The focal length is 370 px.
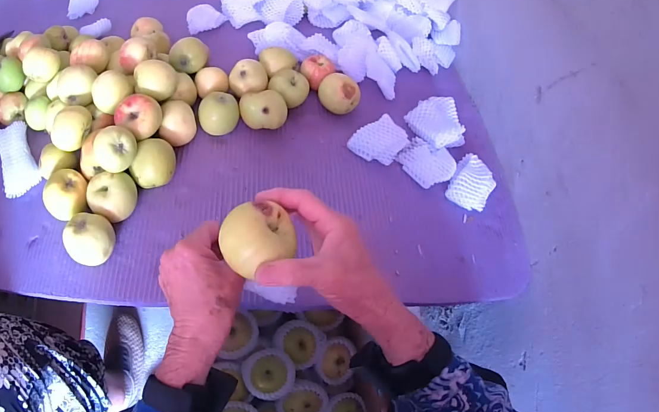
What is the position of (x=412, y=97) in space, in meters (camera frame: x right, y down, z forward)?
(0.155, -0.194, 0.635)

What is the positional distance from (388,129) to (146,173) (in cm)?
34.6

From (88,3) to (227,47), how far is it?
0.39 m

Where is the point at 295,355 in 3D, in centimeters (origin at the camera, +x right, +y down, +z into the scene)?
(-5.1, 25.2, 58.2)

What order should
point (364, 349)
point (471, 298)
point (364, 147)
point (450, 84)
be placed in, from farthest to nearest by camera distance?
point (450, 84), point (364, 147), point (471, 298), point (364, 349)

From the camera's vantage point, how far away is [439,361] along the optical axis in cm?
29.3

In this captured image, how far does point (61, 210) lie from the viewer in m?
0.37

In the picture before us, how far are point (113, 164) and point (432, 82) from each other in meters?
0.59

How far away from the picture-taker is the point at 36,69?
1.315ft

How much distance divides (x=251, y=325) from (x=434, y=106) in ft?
1.54

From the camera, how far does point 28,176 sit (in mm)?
404

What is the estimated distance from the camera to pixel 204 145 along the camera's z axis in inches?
19.71

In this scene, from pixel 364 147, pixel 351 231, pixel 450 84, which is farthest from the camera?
pixel 450 84

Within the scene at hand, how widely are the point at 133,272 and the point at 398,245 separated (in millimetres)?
338

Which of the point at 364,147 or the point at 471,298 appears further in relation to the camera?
the point at 364,147

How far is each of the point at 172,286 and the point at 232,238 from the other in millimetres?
72

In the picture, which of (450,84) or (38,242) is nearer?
(38,242)

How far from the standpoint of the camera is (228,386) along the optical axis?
31.9cm

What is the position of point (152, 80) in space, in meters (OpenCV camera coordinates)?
(-0.227, -0.169, 0.421)

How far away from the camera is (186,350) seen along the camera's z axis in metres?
0.27

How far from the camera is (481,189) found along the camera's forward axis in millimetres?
531

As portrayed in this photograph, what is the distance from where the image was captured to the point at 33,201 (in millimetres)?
404

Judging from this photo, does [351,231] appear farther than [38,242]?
No
